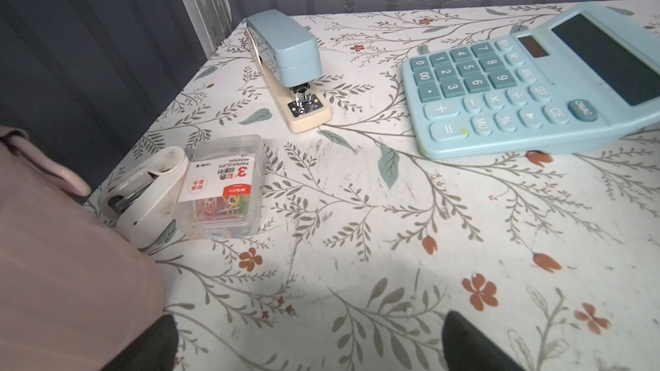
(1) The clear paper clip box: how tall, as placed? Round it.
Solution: It's 3 cm tall.
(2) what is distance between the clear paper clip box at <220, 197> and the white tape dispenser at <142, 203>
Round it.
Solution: Looks like 5 cm.
